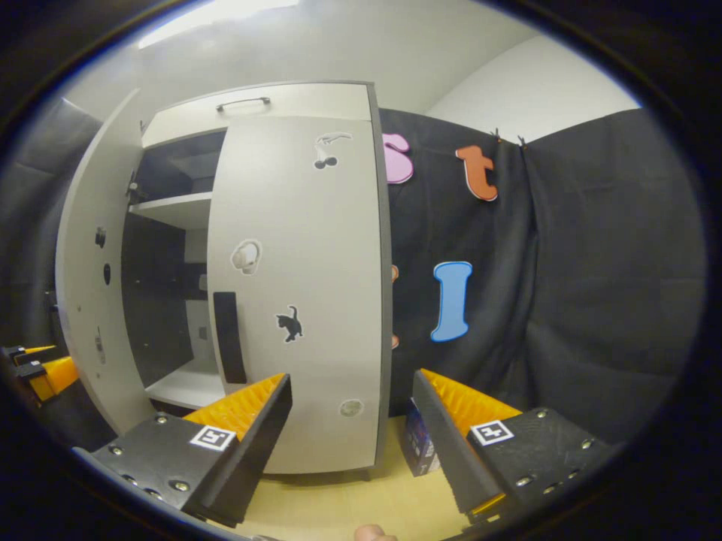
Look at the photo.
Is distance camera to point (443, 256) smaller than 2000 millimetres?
yes
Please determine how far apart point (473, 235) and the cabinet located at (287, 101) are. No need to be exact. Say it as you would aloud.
seven hundred twelve millimetres
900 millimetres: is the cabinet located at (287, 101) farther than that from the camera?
no
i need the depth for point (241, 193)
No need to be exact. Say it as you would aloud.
three hundred seventeen millimetres
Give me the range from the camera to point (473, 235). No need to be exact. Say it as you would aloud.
seven hundred sixty-three millimetres
